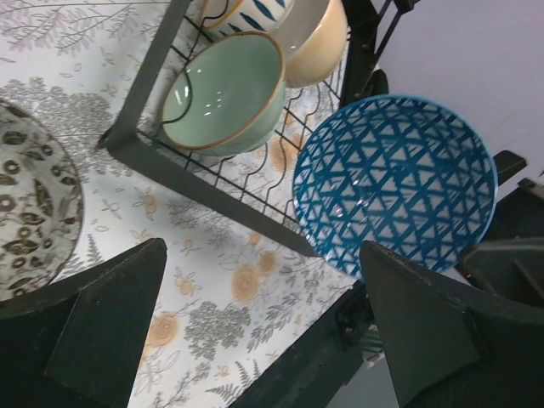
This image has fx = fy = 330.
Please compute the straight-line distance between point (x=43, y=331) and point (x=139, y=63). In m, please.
0.289 m
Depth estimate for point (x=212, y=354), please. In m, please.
0.337 m
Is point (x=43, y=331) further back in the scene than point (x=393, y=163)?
no
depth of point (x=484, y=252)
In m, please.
0.187 m
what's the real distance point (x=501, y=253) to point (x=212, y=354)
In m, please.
0.270 m
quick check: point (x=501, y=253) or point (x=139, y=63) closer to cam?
point (x=501, y=253)
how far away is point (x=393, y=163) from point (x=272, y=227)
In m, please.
0.142 m
